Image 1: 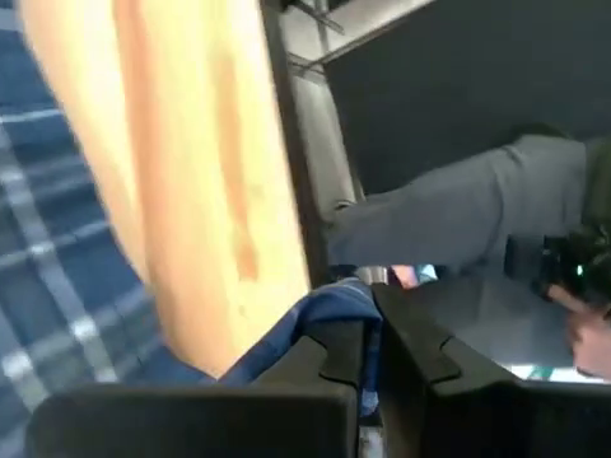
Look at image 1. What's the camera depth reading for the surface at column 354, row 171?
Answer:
About 1.907 m
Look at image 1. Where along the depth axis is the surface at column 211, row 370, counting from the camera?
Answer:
About 0.171 m
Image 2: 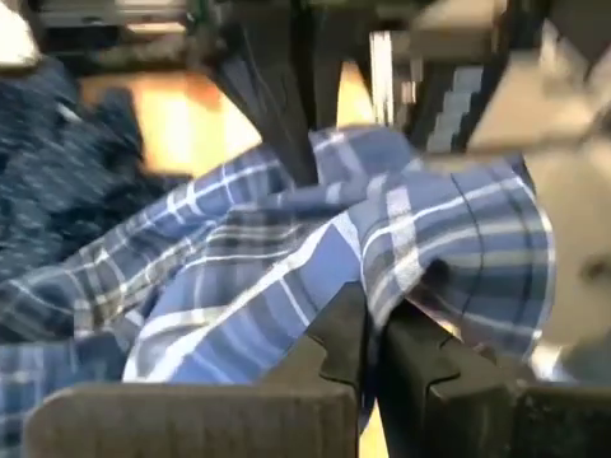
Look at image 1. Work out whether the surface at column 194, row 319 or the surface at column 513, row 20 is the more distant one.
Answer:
The surface at column 513, row 20
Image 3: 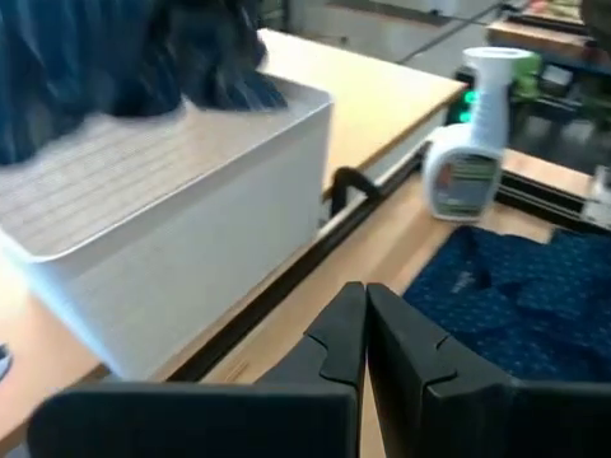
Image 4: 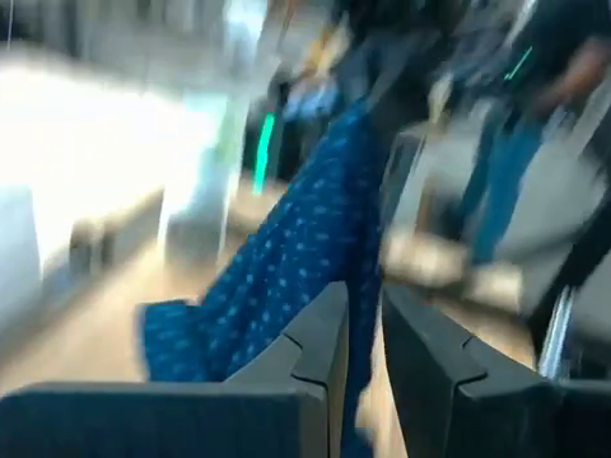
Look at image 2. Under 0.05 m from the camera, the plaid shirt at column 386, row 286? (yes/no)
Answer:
No
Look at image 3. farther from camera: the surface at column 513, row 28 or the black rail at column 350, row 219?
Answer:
The surface at column 513, row 28
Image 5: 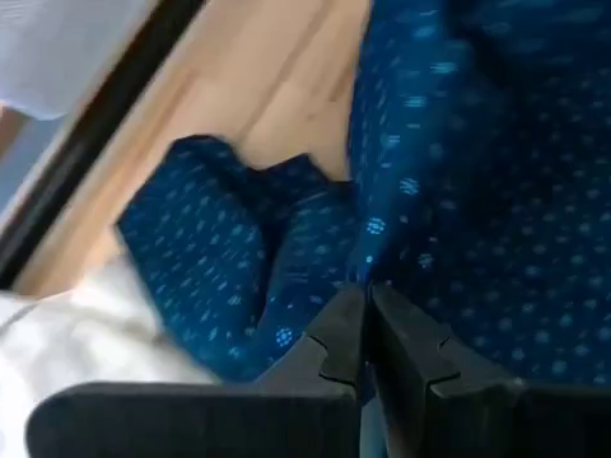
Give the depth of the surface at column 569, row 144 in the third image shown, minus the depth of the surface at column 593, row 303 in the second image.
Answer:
0.947 m
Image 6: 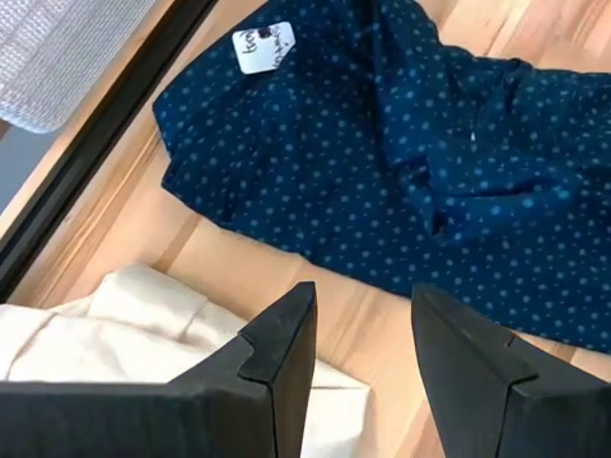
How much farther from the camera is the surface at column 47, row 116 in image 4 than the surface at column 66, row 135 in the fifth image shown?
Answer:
0.739 m
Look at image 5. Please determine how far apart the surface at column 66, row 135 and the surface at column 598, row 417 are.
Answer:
About 0.379 m
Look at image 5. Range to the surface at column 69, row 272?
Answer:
About 0.323 m
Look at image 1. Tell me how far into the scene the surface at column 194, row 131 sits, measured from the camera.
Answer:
About 0.191 m
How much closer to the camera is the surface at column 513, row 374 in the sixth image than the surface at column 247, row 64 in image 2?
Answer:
0.108 m
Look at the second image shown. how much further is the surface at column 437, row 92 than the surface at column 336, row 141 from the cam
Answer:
About 0.428 m
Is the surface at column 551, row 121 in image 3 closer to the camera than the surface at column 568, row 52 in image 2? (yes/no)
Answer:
No
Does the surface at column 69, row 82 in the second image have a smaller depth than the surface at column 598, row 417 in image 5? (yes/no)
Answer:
No
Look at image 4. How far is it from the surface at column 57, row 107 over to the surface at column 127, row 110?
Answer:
About 0.168 m
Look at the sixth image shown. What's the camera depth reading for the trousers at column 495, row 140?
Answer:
About 0.321 m
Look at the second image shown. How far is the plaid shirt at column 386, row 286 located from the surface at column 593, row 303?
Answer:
About 1.650 m
